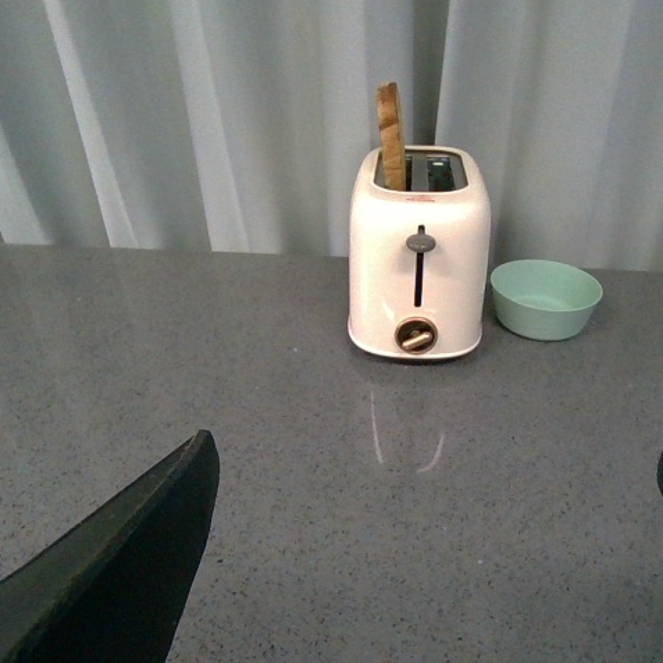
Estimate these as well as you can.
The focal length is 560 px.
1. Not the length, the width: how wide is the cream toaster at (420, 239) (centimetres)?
12.5
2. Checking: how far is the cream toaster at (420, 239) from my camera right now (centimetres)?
46.3
